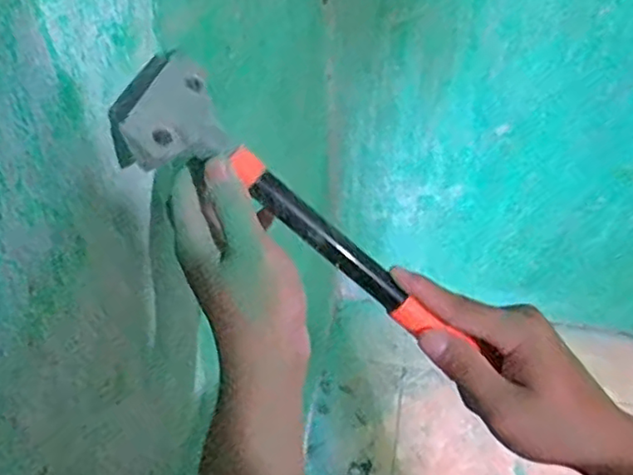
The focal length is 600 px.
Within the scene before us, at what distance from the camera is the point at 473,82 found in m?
1.00

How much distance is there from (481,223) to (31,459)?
3.761 ft

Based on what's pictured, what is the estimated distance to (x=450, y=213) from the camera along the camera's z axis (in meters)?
1.30

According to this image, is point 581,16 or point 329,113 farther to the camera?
point 329,113

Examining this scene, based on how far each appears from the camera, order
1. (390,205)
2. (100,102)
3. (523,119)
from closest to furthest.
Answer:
(100,102), (523,119), (390,205)

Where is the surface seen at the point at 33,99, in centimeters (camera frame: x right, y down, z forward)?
(-12.2, -6.0, 25.4)

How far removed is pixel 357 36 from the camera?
93.3cm

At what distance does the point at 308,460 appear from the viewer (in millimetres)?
1506

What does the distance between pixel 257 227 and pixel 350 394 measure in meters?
1.28

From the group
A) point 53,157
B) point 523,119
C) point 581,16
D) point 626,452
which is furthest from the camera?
point 523,119

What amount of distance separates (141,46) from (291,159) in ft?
2.59

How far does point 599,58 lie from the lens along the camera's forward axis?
93.1cm

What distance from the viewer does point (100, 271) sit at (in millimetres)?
342

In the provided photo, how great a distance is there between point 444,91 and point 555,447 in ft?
2.52

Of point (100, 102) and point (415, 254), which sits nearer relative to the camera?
point (100, 102)

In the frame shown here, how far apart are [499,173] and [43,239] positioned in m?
1.01

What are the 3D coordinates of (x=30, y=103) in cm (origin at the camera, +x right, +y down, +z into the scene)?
(-12.3, -5.8, 25.2)

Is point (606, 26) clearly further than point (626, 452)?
Yes

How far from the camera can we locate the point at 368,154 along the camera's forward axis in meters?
1.18

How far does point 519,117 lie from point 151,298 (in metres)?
0.81

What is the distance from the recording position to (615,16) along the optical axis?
87.1cm

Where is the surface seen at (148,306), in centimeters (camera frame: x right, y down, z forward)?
(-11.5, 4.7, 40.9)

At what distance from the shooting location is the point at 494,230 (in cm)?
134.9
